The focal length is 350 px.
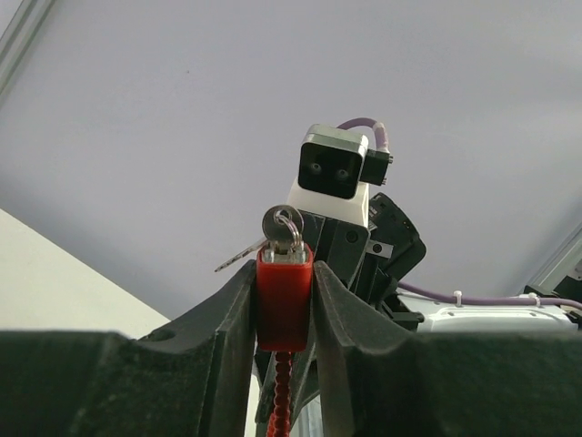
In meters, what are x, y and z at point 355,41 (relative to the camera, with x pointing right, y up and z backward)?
(0.106, 0.311, -0.599)

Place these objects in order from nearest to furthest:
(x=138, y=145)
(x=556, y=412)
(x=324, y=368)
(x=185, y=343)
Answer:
(x=556, y=412) → (x=185, y=343) → (x=324, y=368) → (x=138, y=145)

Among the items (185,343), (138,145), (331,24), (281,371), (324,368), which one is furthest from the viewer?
(138,145)

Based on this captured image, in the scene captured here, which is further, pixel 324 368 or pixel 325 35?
pixel 325 35

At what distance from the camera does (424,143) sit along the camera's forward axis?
634 mm

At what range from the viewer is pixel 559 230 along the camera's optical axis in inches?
26.27

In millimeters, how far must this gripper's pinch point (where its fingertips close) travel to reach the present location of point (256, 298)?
32

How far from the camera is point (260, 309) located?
0.389 feet

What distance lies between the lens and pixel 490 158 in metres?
0.638

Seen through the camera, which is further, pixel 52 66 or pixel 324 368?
pixel 52 66

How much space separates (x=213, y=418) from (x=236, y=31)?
65.2 cm

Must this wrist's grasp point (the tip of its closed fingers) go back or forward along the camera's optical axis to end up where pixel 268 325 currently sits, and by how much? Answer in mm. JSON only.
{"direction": "back", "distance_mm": 29}

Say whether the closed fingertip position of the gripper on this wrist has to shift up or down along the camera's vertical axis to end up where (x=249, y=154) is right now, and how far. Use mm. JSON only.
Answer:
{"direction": "up", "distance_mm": 145}

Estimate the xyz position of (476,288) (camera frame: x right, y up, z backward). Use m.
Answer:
(0.364, -0.127, -0.696)

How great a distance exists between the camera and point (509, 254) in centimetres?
68.0

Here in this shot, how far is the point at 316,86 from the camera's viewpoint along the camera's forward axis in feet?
2.025

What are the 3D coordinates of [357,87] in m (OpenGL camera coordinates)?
(0.113, 0.237, -0.616)

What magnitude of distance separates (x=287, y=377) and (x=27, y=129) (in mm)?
727

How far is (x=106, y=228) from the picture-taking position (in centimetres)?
66.6

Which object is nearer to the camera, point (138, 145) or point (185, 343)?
point (185, 343)

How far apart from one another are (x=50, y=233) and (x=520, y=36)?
0.912 metres

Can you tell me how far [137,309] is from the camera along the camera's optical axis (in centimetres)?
61.0

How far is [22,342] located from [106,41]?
28.28 inches

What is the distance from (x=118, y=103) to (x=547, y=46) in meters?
0.749

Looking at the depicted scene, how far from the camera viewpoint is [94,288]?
1.912 feet

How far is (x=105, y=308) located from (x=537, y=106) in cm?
80.9

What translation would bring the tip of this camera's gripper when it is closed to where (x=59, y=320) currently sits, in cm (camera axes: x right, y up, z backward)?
(-31.4, -11.3, -32.6)
